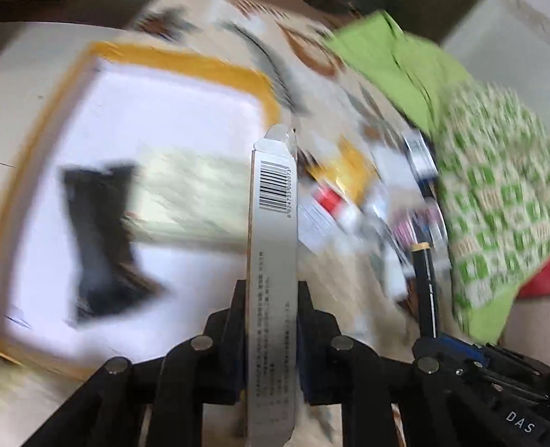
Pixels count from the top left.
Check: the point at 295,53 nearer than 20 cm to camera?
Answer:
No
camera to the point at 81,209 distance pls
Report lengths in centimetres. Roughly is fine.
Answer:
Approx. 20 cm
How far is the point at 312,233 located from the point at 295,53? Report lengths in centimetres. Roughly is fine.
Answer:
Approx. 34 cm
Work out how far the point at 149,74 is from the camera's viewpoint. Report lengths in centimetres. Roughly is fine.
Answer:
Approx. 27 cm
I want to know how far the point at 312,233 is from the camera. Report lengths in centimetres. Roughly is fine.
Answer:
Approx. 27 cm
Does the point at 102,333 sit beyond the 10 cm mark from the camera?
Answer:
Yes
